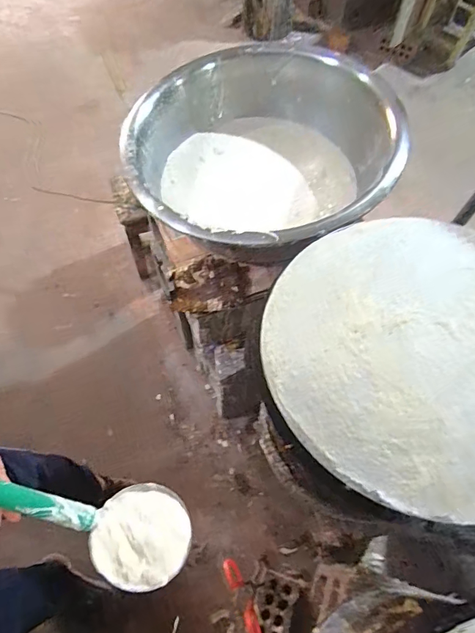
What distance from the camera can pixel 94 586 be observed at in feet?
3.435

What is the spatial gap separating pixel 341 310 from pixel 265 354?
11.0 centimetres

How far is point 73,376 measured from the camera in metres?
1.399

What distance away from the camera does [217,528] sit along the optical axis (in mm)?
1171

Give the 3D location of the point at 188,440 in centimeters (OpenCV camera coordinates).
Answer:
(-15.1, 38.2, 128.6)

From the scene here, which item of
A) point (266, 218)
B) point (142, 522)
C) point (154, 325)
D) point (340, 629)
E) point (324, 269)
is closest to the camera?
point (142, 522)

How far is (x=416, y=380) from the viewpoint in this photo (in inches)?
18.98

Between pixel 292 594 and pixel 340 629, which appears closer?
pixel 340 629

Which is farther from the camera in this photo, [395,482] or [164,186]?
[164,186]

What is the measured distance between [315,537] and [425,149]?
1723mm

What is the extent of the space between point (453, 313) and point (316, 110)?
596 mm

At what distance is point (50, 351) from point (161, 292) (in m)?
0.428

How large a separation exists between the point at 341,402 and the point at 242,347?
0.510 m

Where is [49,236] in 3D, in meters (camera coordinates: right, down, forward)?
(-0.767, -0.328, 1.709)

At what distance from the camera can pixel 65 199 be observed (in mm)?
1786

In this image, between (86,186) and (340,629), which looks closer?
(340,629)

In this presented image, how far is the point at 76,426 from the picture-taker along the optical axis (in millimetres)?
1328

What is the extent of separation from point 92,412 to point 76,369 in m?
0.163

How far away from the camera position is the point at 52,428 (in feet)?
4.347

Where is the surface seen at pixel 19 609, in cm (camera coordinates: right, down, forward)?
(-52.1, 70.2, 98.3)

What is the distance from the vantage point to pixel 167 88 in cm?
87.2

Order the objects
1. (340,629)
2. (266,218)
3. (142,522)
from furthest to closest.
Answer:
(266,218)
(340,629)
(142,522)

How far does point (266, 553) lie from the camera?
1146mm
